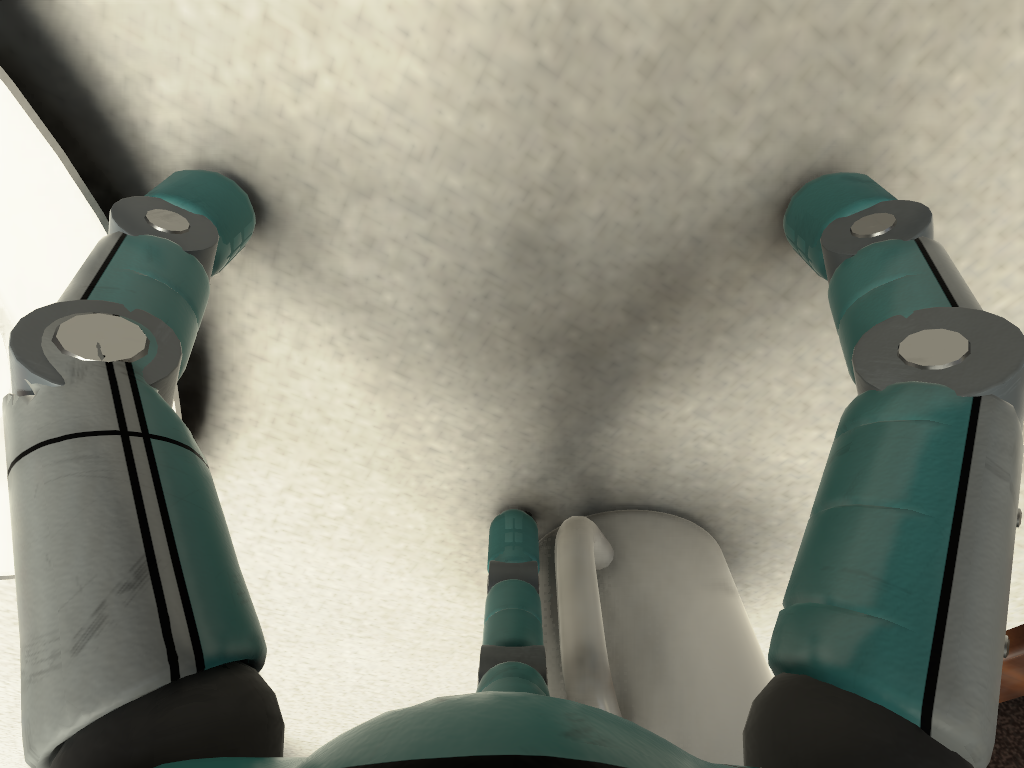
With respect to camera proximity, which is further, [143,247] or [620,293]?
[620,293]

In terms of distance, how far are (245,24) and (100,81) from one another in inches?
1.35

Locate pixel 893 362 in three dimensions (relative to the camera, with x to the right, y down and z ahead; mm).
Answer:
(51, -3, 66)

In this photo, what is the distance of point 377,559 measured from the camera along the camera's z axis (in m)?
0.208

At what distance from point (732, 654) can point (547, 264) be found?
124 mm

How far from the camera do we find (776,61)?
96mm

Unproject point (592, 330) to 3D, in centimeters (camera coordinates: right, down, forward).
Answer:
(2.2, -1.5, 13.5)

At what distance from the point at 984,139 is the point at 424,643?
28.3cm

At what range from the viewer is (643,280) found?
4.95 inches

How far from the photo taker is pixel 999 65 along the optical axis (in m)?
0.096

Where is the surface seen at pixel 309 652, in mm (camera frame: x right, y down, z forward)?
(-110, 145, 265)

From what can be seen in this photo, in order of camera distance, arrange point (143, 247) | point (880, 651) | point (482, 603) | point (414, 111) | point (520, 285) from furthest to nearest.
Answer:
point (482, 603) → point (520, 285) → point (414, 111) → point (143, 247) → point (880, 651)

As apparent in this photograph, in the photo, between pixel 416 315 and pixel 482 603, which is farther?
pixel 482 603

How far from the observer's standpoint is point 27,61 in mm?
98

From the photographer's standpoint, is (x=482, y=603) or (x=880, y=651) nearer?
(x=880, y=651)

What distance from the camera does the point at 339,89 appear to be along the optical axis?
0.100 m

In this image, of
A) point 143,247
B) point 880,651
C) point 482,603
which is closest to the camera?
point 880,651

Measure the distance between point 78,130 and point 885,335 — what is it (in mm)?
158

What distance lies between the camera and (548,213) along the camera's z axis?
0.379ft

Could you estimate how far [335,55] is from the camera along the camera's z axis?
97mm

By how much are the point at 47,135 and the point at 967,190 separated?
18.9 cm

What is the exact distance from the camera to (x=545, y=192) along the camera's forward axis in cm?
11.2

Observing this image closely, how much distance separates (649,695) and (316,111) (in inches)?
6.43
